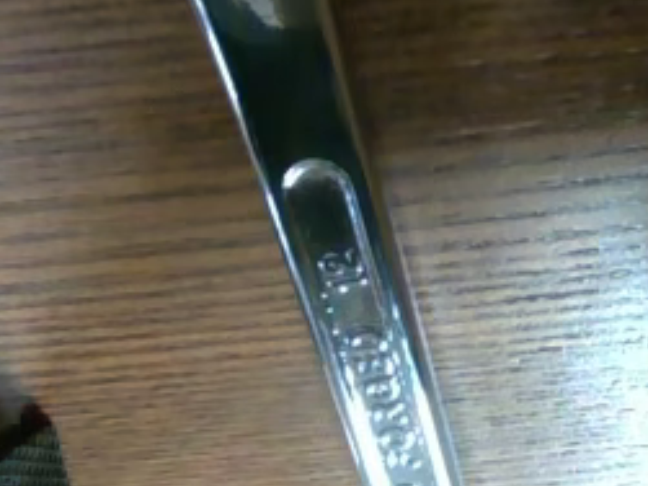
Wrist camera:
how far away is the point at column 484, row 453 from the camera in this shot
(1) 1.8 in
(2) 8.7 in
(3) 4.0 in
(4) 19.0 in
3
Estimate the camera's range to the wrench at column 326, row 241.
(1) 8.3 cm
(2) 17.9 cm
1
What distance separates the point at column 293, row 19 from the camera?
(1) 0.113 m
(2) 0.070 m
2
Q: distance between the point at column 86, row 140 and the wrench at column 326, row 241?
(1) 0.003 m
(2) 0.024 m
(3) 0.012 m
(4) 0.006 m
2
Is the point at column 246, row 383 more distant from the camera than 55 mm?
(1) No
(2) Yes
2
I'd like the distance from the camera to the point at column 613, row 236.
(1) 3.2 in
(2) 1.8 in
1
